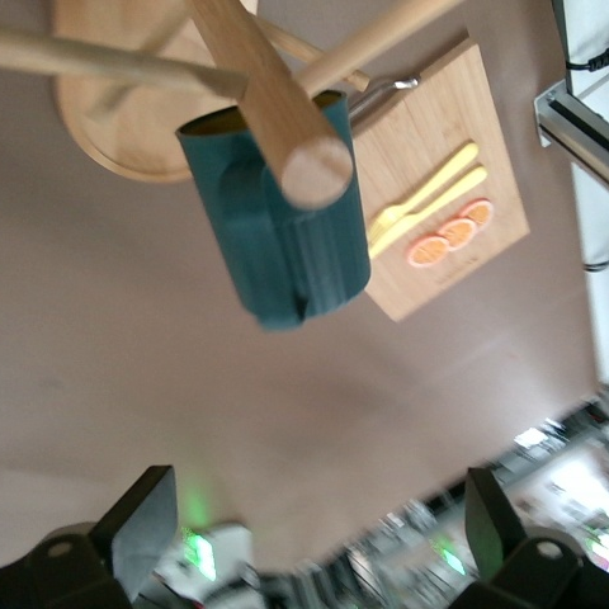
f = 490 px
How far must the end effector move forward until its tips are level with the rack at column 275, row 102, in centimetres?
1.0

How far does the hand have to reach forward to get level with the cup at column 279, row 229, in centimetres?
3.5

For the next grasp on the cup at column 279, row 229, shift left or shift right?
left

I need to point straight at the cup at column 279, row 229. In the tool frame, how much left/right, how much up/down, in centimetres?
left by 1.8, up by 9.1

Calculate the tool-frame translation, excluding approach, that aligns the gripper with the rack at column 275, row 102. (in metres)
left by 0.015, up by 0.131

